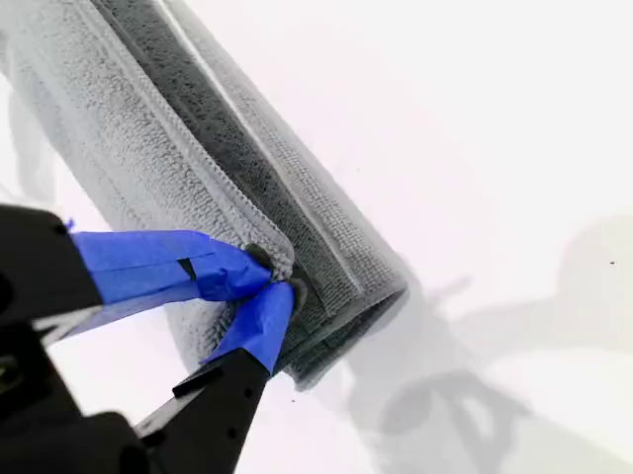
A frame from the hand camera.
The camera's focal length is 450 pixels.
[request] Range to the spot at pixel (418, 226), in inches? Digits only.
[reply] 6.0
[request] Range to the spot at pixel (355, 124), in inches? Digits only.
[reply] 6.1
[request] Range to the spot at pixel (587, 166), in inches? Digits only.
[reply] 5.1
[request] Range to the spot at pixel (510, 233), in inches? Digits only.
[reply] 5.5
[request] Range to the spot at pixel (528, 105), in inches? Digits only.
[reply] 5.2
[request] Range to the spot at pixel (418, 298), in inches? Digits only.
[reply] 6.1
